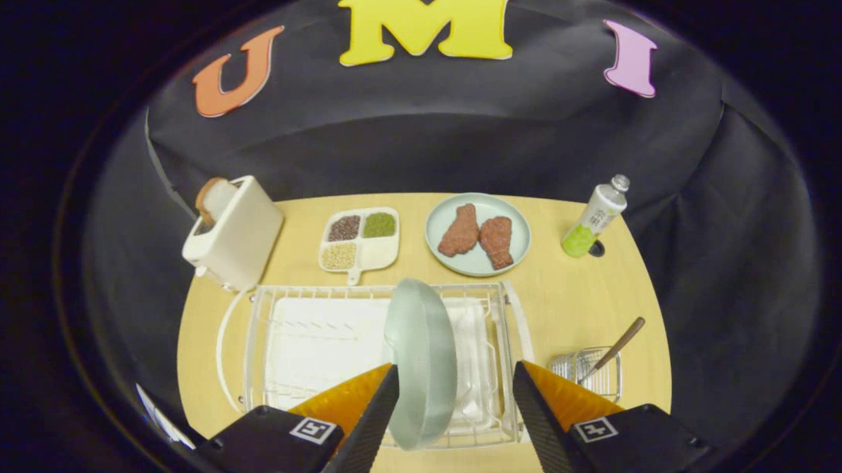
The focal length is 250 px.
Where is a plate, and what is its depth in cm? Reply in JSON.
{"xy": [472, 264], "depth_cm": 45.5}
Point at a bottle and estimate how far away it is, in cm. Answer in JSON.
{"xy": [606, 205], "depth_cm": 33.7}
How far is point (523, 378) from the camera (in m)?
0.125
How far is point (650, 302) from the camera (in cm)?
43.8
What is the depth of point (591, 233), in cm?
40.5
